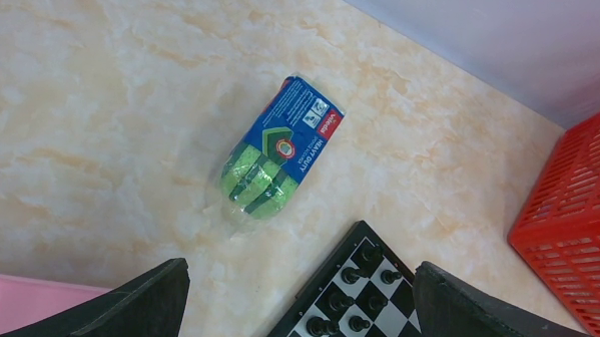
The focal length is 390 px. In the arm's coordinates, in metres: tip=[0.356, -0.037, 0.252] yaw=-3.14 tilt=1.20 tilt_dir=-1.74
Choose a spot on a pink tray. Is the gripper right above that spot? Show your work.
Pink tray: pixel (6, 303)
Going straight down, the gripper lands at: (194, 309)
Error right in the image ≈ -0.143 m
Error up in the image ≈ -0.001 m
Image right, in the arm's axes = (cos(yaw), sin(yaw)) = (cos(-3.14), sin(-3.14)) = (-1.000, -0.002)
Image up, in the arm's axes = (-sin(yaw), cos(yaw)) = (0.002, -1.000)
Move = error right × image right + error up × image up = -0.143 × (-1.000, -0.002) + (-0.001) × (0.002, -1.000) = (0.143, 0.001) m
New position = tip + move = (0.356, -0.037) + (0.143, 0.001) = (0.499, -0.036) m
Distance to move = √(0.143² + 0.001²) = 0.143 m
Lined up (within 0.02 m)? 0.143 ≥ 0.02, so no
